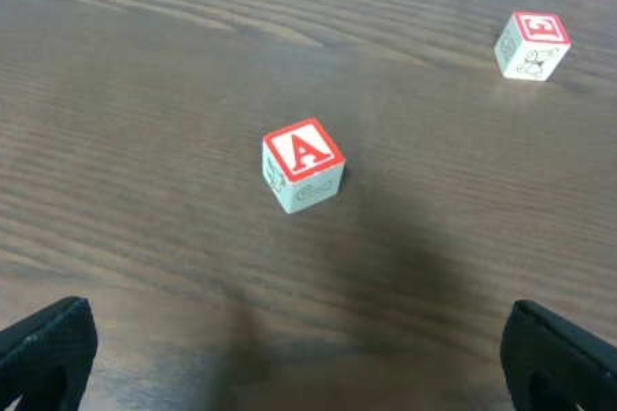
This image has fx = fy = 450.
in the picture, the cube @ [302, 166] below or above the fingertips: Above.
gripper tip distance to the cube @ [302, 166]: 4.5 inches.
